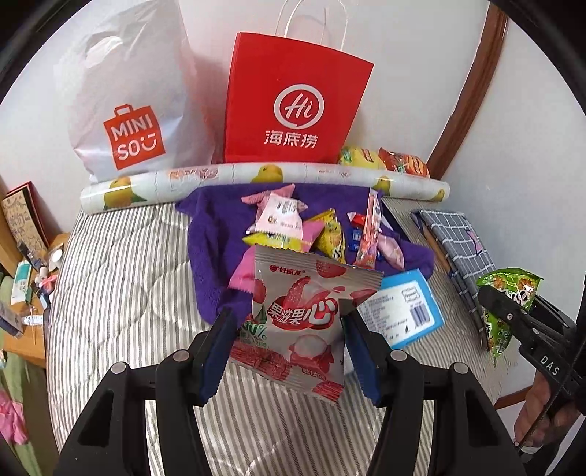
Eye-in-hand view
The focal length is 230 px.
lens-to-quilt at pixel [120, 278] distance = 9.4 in
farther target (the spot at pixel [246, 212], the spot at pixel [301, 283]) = the spot at pixel [246, 212]
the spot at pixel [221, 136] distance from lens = 15.1 in
